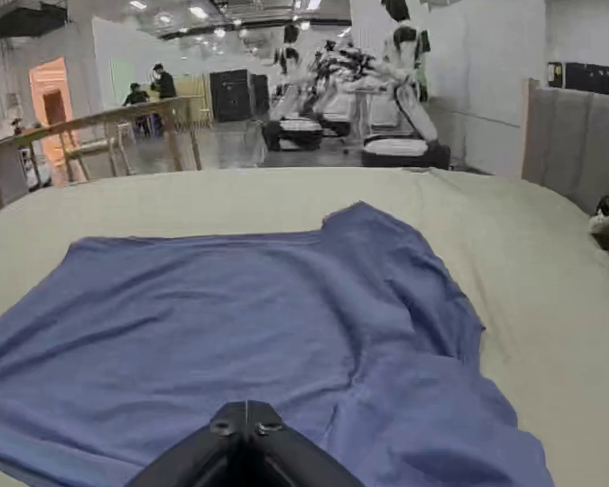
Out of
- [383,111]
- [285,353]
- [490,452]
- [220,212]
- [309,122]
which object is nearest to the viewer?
[490,452]

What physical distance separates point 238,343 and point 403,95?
8.274ft

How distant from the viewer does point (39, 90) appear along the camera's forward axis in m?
5.219

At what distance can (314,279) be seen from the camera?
1.388 ft

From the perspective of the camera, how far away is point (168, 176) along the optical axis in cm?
104.3

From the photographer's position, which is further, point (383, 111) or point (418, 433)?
point (383, 111)

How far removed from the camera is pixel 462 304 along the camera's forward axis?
36.9 centimetres

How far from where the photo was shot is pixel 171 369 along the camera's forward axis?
27.7cm

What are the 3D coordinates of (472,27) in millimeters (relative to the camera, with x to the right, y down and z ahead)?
(1704, -2070, 2463)

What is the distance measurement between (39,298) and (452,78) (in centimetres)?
378.6

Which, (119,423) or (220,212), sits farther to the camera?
(220,212)

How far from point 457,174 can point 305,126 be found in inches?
113.84

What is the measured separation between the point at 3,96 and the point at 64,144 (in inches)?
205.50

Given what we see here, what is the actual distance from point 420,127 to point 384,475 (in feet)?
8.632

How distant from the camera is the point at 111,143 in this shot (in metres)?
2.678

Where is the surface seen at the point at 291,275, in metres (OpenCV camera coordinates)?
(-0.017, 0.044, 0.438)

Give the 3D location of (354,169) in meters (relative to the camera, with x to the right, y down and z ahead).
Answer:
(0.170, -0.244, 1.058)

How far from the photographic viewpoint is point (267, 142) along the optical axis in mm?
3732

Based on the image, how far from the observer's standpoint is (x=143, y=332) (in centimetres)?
32.3

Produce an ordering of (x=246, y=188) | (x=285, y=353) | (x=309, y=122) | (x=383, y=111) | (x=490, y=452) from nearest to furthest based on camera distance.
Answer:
(x=490, y=452), (x=285, y=353), (x=246, y=188), (x=309, y=122), (x=383, y=111)

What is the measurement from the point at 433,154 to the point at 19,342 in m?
2.600

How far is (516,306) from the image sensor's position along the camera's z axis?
0.385m

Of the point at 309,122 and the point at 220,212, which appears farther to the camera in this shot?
the point at 309,122
